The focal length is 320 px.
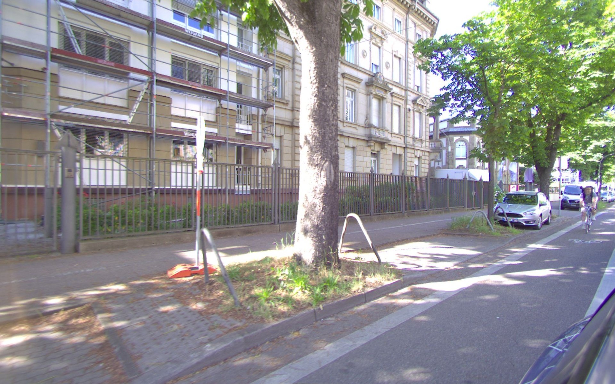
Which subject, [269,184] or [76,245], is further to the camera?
[269,184]

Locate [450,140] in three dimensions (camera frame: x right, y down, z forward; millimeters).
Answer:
(17510, -5415, 37783)

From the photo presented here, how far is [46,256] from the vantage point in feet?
19.9

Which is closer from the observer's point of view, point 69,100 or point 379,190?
point 69,100

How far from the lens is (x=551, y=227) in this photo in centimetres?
1315

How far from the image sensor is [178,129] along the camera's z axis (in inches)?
542

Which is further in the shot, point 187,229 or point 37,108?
point 37,108

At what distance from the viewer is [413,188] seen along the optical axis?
54.3 ft

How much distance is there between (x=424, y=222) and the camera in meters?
12.7

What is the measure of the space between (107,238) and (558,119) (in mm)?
21625

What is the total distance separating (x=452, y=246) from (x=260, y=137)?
36.2 feet

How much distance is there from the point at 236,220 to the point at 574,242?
9.94 m

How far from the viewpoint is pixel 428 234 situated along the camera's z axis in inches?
400

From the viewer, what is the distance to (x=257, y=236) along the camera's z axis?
8.59 m

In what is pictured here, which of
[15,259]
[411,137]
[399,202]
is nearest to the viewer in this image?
[15,259]

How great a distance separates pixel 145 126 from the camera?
1173cm

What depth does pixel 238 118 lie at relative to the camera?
14992mm

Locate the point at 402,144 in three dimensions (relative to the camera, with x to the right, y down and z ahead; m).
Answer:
(8.13, -3.42, 26.02)

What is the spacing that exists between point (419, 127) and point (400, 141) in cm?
363

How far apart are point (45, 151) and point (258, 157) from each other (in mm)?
10643

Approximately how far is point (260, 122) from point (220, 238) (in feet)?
29.9

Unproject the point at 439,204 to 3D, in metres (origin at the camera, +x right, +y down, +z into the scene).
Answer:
(7.64, 0.84, 17.83)

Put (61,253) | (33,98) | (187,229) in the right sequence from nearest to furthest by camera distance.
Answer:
(61,253), (187,229), (33,98)
